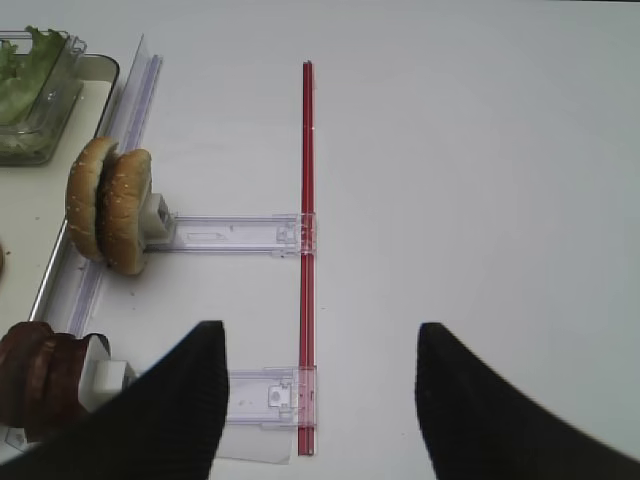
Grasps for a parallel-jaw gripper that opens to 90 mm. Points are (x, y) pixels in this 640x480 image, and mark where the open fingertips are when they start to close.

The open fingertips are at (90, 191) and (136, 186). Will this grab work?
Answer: No

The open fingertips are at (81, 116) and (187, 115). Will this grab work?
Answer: No

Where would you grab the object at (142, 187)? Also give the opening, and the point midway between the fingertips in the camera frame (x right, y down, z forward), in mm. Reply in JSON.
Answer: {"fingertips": [[49, 202], [170, 194]], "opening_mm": 81, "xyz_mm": [-147, -18, 341]}

